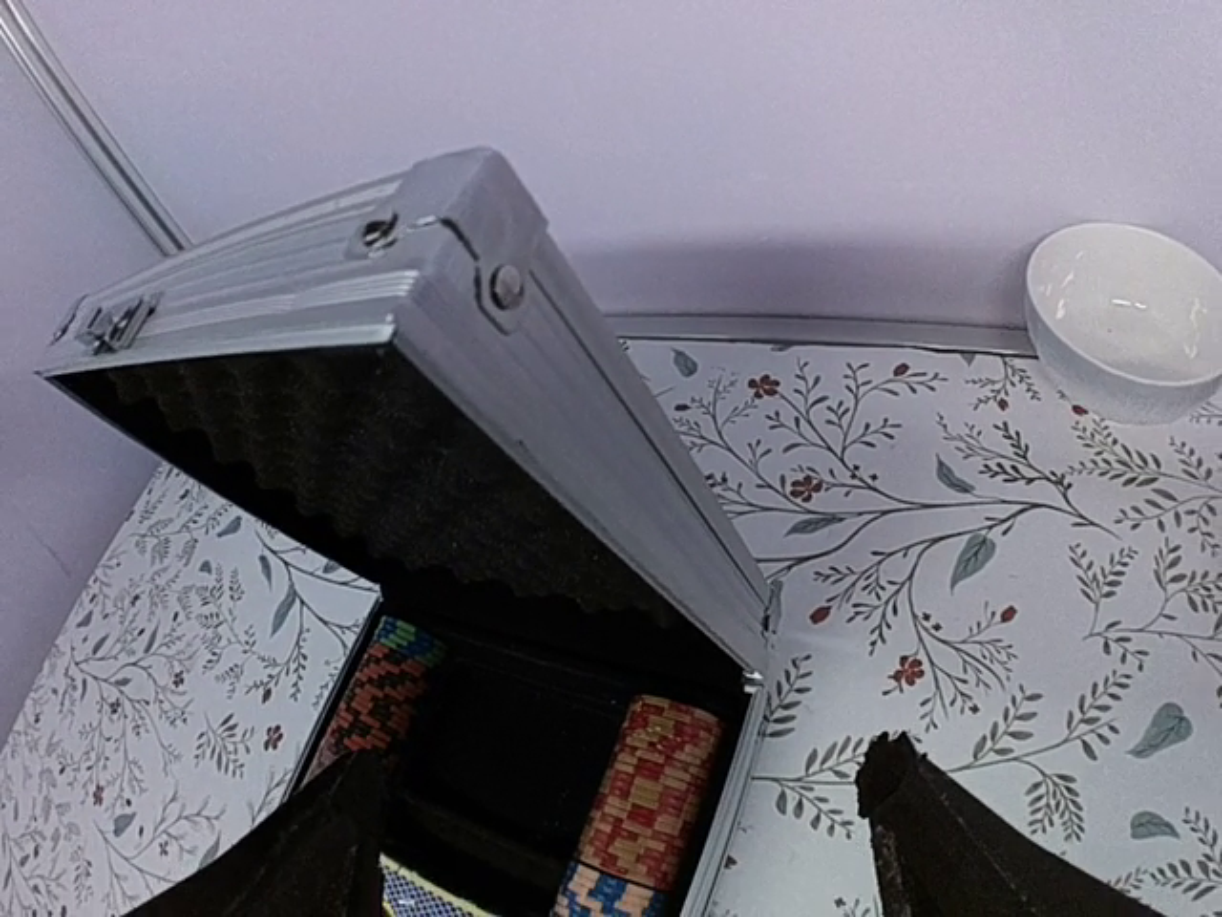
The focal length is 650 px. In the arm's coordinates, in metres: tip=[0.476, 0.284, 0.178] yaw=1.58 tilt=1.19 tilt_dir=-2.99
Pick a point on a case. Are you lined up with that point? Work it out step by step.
Case: at (354, 430)
Spot straight below the gripper: (768, 864)
Offset right in the picture ≈ -0.064 m
Offset up in the picture ≈ 0.086 m
Picture right, in the arm's axes = (cos(yaw), sin(yaw)) = (cos(1.58), sin(1.58)) = (-0.009, 1.000)
Picture up, in the arm's axes = (-sin(yaw), cos(yaw)) = (-1.000, -0.009)
Move = offset right × picture right + offset up × picture up = -0.064 × (-0.009, 1.000) + 0.086 × (-1.000, -0.009) = (-0.085, -0.065) m
Target = tip + move = (0.476, 0.284) + (-0.085, -0.065) = (0.391, 0.219) m
Length of the move = √((-0.085)² + (-0.065)²) = 0.107 m
Lined up (within 0.02 m)? 0.107 ≥ 0.02, so no
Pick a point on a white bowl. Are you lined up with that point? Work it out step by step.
White bowl: at (1121, 300)
Spot straight below the gripper: (768, 864)
Offset right in the picture ≈ 0.241 m
Offset up in the picture ≈ 0.214 m
Picture right, in the arm's axes = (cos(yaw), sin(yaw)) = (cos(1.58), sin(1.58)) = (-0.009, 1.000)
Picture up, in the arm's axes = (-sin(yaw), cos(yaw)) = (-1.000, -0.009)
Move = offset right × picture right + offset up × picture up = 0.241 × (-0.009, 1.000) + 0.214 × (-1.000, -0.009) = (-0.216, 0.239) m
Target = tip + move = (0.476, 0.284) + (-0.216, 0.239) = (0.260, 0.523) m
Length of the move = √((-0.216)² + 0.239²) = 0.322 m
Lined up (within 0.02 m)? 0.322 ≥ 0.02, so no
